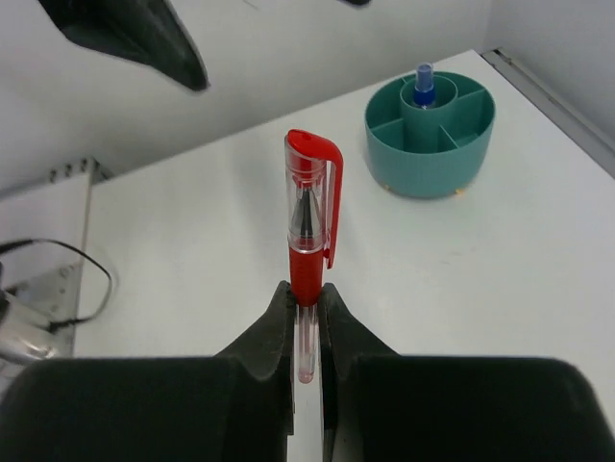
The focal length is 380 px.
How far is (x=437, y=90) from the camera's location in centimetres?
42.8

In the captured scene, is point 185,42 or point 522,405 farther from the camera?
point 185,42

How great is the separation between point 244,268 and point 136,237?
0.19m

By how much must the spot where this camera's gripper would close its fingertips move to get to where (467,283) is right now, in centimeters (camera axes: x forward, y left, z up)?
(26.5, -17.2, -3.1)

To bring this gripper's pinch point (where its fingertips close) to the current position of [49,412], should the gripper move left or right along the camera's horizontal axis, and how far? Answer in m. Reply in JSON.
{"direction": "left", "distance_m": 0.020}

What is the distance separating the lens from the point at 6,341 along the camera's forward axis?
416 mm

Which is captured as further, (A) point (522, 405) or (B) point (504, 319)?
(B) point (504, 319)

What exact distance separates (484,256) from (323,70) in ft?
1.48

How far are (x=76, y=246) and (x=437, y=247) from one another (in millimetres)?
512

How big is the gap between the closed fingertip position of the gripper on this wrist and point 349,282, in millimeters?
299

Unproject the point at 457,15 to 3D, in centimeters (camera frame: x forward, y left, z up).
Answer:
(67.4, -26.2, 39.2)

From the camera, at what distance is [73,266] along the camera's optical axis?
53.7cm

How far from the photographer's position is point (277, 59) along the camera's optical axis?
25.56 inches

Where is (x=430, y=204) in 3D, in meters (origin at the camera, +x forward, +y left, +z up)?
(0.481, -0.150, 0.037)

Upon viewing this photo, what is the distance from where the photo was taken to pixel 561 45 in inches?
21.80

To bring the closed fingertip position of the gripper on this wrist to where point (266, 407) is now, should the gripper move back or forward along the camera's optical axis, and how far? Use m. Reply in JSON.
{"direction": "back", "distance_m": 0.100}

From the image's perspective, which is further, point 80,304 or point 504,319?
point 80,304

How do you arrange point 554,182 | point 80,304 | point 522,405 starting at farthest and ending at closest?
point 80,304, point 554,182, point 522,405

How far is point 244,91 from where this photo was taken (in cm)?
67.9

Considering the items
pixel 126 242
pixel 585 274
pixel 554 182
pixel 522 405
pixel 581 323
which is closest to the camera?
pixel 522 405

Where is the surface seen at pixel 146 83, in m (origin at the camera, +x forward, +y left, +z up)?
(0.621, 0.275, 0.249)

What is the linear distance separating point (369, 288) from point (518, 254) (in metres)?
0.17

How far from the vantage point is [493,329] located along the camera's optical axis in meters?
0.38

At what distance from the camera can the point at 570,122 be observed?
1.744 ft

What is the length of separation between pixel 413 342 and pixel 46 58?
2.112 ft

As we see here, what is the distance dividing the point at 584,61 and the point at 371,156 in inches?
13.53

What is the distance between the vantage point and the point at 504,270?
413 millimetres
